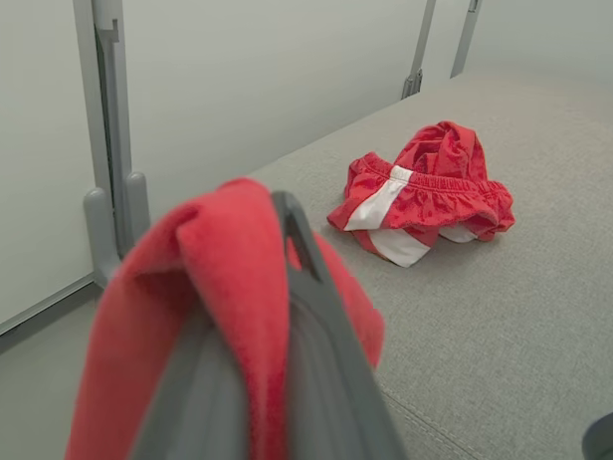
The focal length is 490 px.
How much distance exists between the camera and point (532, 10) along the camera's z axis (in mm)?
1230

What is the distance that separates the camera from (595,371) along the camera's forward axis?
417 mm

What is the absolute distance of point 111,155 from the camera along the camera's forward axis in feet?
2.550

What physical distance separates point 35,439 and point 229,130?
0.614 meters

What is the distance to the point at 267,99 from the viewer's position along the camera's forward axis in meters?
1.018

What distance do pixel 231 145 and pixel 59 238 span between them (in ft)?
1.272

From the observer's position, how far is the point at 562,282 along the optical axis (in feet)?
1.617

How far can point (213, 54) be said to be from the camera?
0.837 meters

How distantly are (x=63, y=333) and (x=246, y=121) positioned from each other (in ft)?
1.724

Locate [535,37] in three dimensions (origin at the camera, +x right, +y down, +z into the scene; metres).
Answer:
(0.603, -0.505, 1.256)

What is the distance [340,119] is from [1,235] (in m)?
0.890

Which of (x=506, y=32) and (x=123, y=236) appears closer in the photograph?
(x=123, y=236)

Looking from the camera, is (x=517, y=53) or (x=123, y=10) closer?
(x=123, y=10)

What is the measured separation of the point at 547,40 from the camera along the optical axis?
1239 millimetres

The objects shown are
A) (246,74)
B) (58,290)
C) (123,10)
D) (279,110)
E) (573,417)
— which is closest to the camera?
(573,417)

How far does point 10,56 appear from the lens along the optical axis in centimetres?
56.8

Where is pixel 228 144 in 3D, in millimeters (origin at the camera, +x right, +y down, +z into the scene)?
(-160, -176, 991)

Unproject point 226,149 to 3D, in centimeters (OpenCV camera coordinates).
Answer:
(-16.5, -16.7, 99.5)

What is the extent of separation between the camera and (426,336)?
0.434 m

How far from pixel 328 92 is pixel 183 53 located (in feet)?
1.637

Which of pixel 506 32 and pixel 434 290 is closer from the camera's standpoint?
pixel 434 290

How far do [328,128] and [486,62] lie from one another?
19.92 inches

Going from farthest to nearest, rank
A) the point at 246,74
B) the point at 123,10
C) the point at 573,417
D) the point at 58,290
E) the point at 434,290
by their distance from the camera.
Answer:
the point at 246,74 → the point at 58,290 → the point at 123,10 → the point at 434,290 → the point at 573,417
